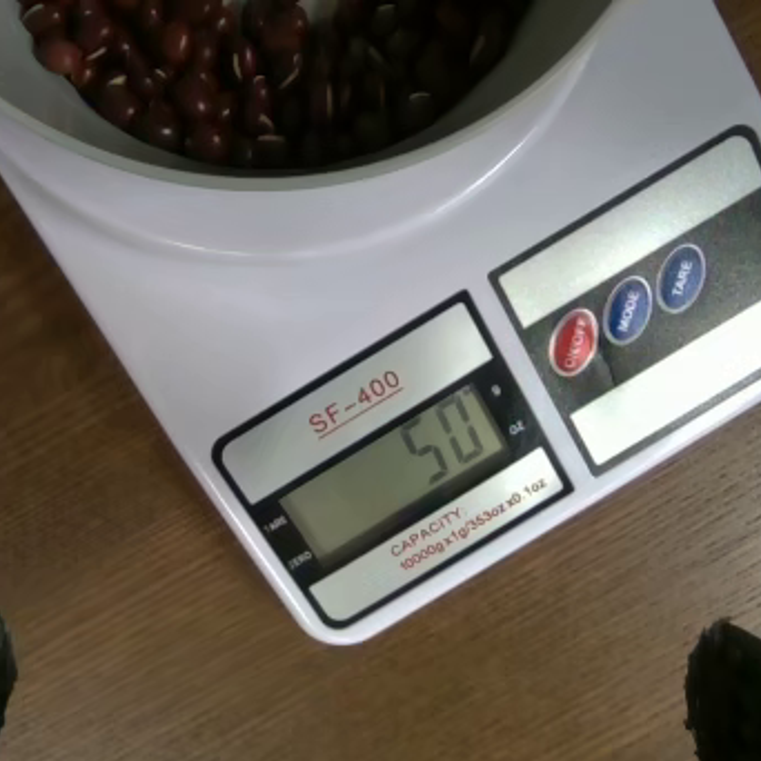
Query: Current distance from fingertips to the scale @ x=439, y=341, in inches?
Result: 3.3
